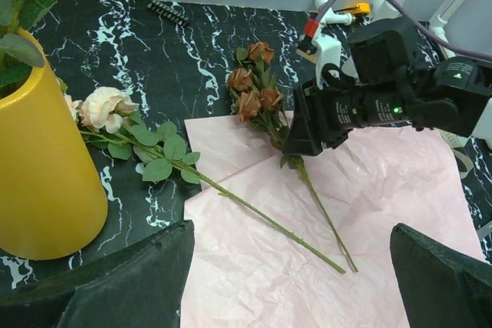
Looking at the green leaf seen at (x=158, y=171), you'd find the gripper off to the right in this shot.
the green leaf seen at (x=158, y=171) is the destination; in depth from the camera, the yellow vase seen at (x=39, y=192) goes farther
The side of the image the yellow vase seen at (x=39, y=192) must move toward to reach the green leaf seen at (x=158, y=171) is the right.
